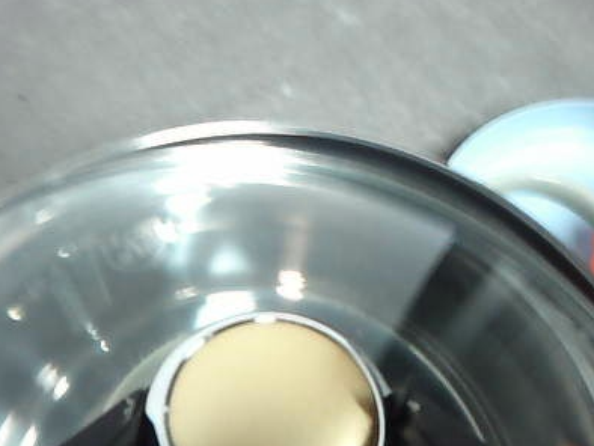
[request] Who's farther from the camera here, point (x=296, y=187) or point (x=355, y=5)?
[reply] Point (x=355, y=5)
[request] Please tell me the depth of point (x=534, y=256) as seen from the camera. A rough figure will do.
[reply] About 19 centimeters
[request] what depth is point (x=504, y=158) at
A rough figure will do.
[reply] About 41 centimeters
[request] Let me know the depth of point (x=229, y=64). A rough figure will do.
[reply] About 44 centimeters
[request] How far off is point (x=349, y=148) from whoever took this picture? A rough figure will do.
[reply] About 20 centimeters
[request] I want to know how far point (x=122, y=253) is from the camera. A rough figure will do.
[reply] About 20 centimeters
[request] Measure how far point (x=504, y=158) and point (x=229, y=64) are from each other. A rough figure will do.
[reply] About 18 centimeters
